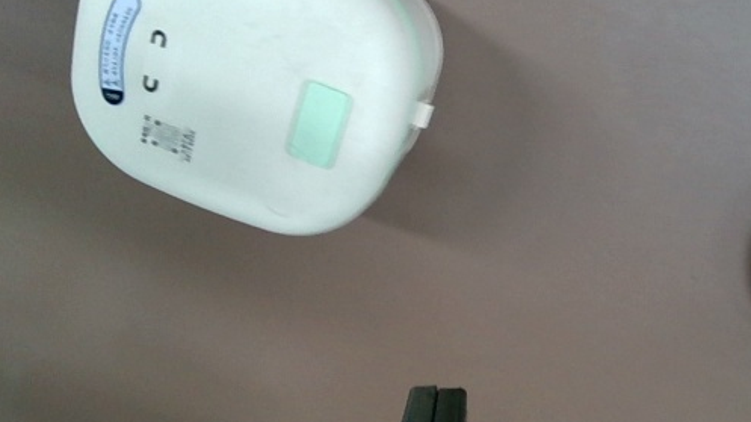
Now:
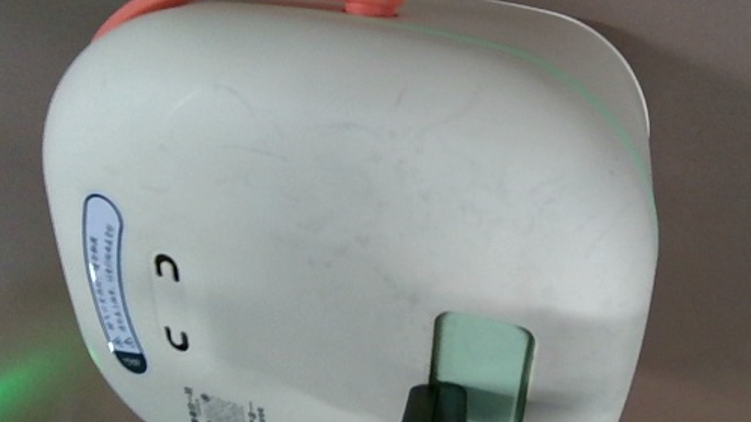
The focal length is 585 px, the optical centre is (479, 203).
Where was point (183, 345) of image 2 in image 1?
[153, 88]
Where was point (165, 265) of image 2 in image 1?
[158, 37]
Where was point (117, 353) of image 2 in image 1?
[103, 89]
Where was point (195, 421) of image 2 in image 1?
[144, 140]
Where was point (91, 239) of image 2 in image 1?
[113, 14]
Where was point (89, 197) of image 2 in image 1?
out of view
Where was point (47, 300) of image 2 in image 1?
out of view
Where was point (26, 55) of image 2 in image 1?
out of view
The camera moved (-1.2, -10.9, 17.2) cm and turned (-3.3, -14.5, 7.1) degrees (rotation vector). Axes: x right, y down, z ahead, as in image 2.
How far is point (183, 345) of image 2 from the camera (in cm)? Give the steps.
Same point in image 1: (153, 88)
Lens distortion: small
Corrected for the turn = (153, 88) rotated by (3.3, 14.5, -7.1) degrees = (312, 95)
Disparity in y = 95 − 345 = -250 px
Pixels from centre = 95 − 203 = -108 px
Depth = (focal length × move down − pixels from centre × move ahead) ÷ disparity = (585 × (-10.9) − (-108) × 17.2) ÷ (-250) = (-6376.5 − (-1857.6)) ÷ (-250) = -4518.9 ÷ (-250) = 18.1 cm
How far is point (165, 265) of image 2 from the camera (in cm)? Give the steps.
Same point in image 1: (158, 37)
Lens distortion: small
Corrected for the turn = (158, 37) rotated by (3.3, 14.5, -7.1) degrees = (309, 48)
Disparity in y = 48 − 265 = -217 px
Pixels from centre = 48 − 203 = -155 px
Depth = (focal length × move down − pixels from centre × move ahead) ÷ disparity = (585 × (-10.9) − (-155) × 17.2) ÷ (-217) = (-6376.5 − (-2666)) ÷ (-217) = -3710.5 ÷ (-217) = 17.1 cm
